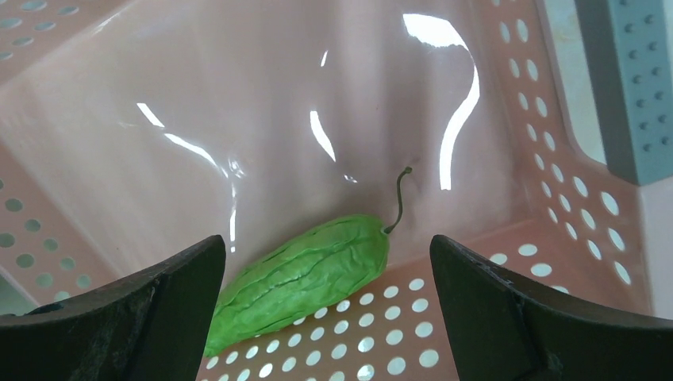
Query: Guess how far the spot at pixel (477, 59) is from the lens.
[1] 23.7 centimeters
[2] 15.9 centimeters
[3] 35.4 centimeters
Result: [2] 15.9 centimeters
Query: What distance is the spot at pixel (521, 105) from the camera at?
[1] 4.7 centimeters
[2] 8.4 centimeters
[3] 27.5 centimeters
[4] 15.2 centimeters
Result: [4] 15.2 centimeters
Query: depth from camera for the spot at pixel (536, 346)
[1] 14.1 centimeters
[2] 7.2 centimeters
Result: [2] 7.2 centimeters
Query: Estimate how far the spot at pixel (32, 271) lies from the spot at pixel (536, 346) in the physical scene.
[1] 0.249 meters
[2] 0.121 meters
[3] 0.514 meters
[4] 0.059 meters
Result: [1] 0.249 meters
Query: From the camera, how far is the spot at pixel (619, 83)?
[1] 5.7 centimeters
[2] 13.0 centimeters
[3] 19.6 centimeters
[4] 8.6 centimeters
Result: [4] 8.6 centimeters
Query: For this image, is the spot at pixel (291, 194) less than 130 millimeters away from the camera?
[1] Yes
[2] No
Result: [2] No
